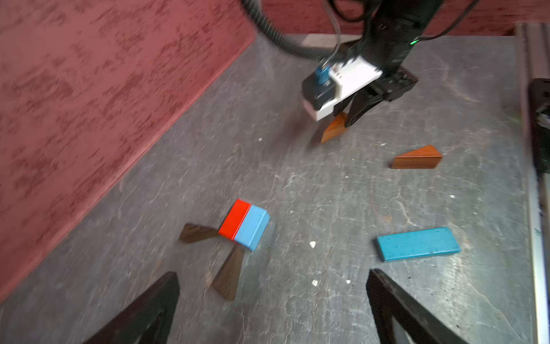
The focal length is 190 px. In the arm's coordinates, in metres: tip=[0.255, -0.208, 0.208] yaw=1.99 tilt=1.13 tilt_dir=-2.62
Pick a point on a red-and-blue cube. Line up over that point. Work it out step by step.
Red-and-blue cube: at (244, 228)
Spot straight below the gripper: (309, 308)
Error right in the picture ≈ -0.086 m
Error up in the picture ≈ 0.097 m
Picture right, in the arm's axes = (cos(yaw), sin(yaw)) = (cos(1.99), sin(1.99)) = (-0.407, 0.913)
Picture up, in the arm's axes = (-sin(yaw), cos(yaw)) = (-0.913, -0.407)
Move = error right × picture right + error up × picture up = -0.086 × (-0.407, 0.913) + 0.097 × (-0.913, -0.407) = (-0.054, -0.118) m
Goal = tip + move = (0.255, -0.208) + (-0.054, -0.118) = (0.201, -0.326) m
Distance to move = √((-0.054)² + (-0.118)²) = 0.130 m
Lined up already (within 0.02 m)? 0.130 ≥ 0.02, so no
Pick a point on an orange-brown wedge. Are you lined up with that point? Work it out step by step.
Orange-brown wedge: at (335, 129)
Spot straight below the gripper: (309, 308)
Error right in the picture ≈ 0.077 m
Error up in the picture ≈ 0.235 m
Picture right, in the arm's axes = (cos(yaw), sin(yaw)) = (cos(1.99), sin(1.99)) = (-0.407, 0.913)
Picture up, in the arm's axes = (-sin(yaw), cos(yaw)) = (-0.913, -0.407)
Move = error right × picture right + error up × picture up = 0.077 × (-0.407, 0.913) + 0.235 × (-0.913, -0.407) = (-0.246, -0.025) m
Goal = tip + move = (0.255, -0.208) + (-0.246, -0.025) = (0.009, -0.233) m
Distance to move = √((-0.246)² + (-0.025)²) = 0.247 m
Lined up (within 0.02 m)? 0.247 ≥ 0.02, so no
